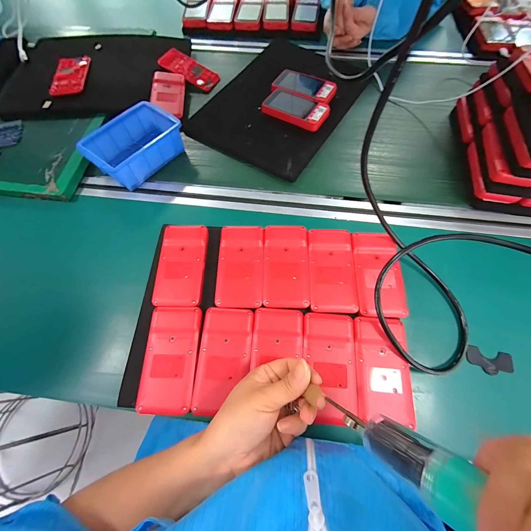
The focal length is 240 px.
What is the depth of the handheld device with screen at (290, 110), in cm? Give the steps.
Edges: (264, 100), (325, 120)
Actual size ≈ 12.3 cm
Size in pixels = sqrt((325 - 264)^2 + (120 - 100)^2) = 64 px
Depth = focal length * actual size / size in pixels = 240 * 12.3 / 64 = 46.1 cm
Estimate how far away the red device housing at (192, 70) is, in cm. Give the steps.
Edges: (162, 55), (215, 85)
Actual size ≈ 13.3 cm
Size in pixels = sqrt((215 - 162)^2 + (85 - 55)^2) = 61 px
Depth = focal length * actual size / size in pixels = 240 * 13.3 / 61 = 52.3 cm
